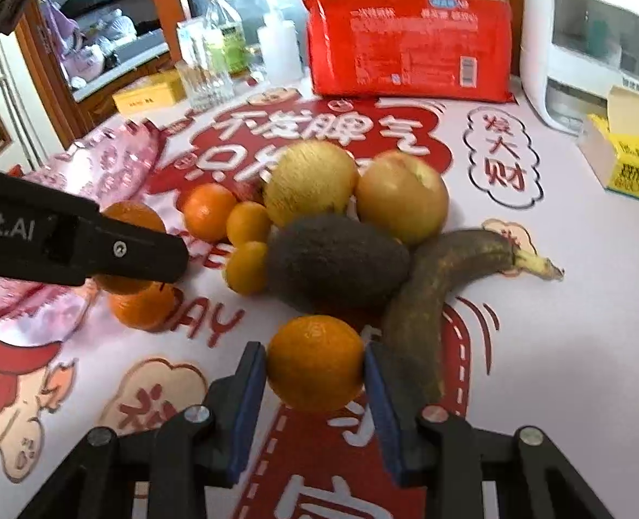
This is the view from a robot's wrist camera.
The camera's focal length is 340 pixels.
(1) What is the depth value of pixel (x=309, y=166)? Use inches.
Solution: 8.1 in
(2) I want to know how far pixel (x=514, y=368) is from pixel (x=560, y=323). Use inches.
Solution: 2.0 in
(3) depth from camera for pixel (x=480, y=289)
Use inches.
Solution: 7.9 in
